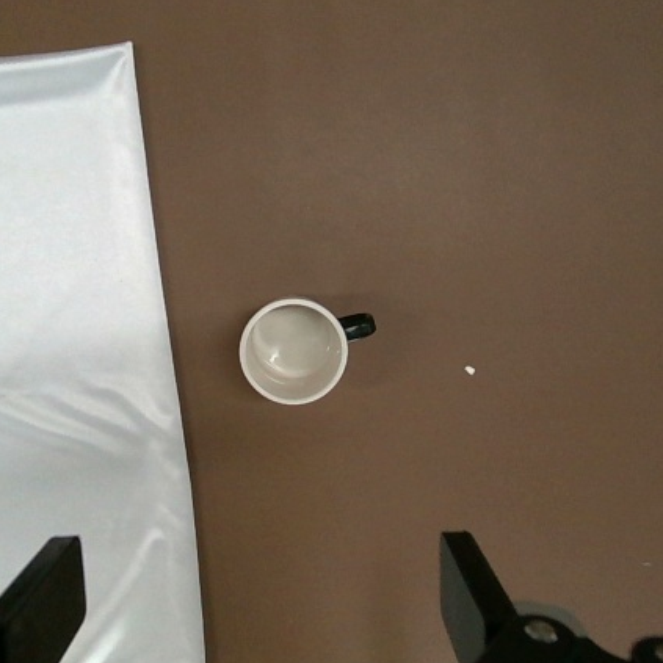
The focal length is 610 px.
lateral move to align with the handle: Right 0.069 m.
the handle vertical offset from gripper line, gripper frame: Up 0.007 m.
